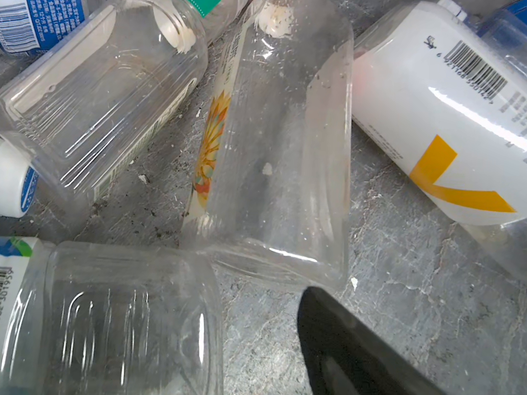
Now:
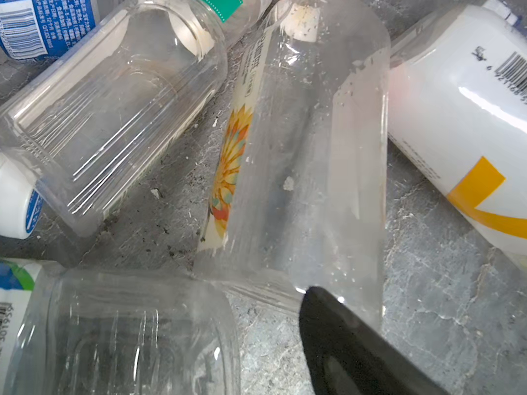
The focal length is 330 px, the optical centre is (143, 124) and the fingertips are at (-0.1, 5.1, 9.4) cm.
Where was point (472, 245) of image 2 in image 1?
[435, 222]
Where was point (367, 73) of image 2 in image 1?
[333, 63]
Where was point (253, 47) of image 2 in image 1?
[231, 41]
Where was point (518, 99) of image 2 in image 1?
[464, 82]
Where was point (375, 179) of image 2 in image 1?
[340, 154]
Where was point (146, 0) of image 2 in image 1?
out of view
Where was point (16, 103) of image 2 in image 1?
[10, 89]
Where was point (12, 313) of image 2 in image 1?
[12, 276]
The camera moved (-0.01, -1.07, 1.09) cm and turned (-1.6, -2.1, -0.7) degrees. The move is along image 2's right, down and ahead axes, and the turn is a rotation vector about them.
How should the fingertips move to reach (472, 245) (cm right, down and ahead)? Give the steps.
Match in image 1: (435, 222)
Lens distortion: small
Without the rotation = (435, 222) rotated by (1.6, 2.1, 0.7) degrees = (454, 219)
Shift in y = 219 - 245 = -26 px
Pixels from centre = 219 - 124 = 95 px
Depth = (focal length · move down - pixels from centre · move ahead) / shift = (330 · (-1.07) - 95 · 1.09) / (-26) = (-353.1 - 103.55) / (-26) = -456.65 / (-26) = 17.6 cm
Right of the camera ≈ 17.6 cm
Down from the camera ≈ 6.1 cm
From the fingertips = (right, down, depth) - fingertips = (17.6, 6.1, 17.6) - (-0.1, 5.1, 9.4) = (17.7, 1.0, 8.2) cm
Would closing now pinch that exact spot? no
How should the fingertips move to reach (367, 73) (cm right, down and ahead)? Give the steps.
Match in image 1: (333, 63)
Lens distortion: small, but non-square pixels can throw off triangulation
Depth by eye ≈ 14.2 cm
Right of the camera ≈ 9.7 cm
Down from the camera ≈ -2.0 cm
From the fingertips = (right, down, depth) - fingertips = (9.7, -2.0, 14.2) - (-0.1, 5.1, 9.4) = (9.8, -7.1, 4.8) cm
Would closing now pinch that exact spot? no
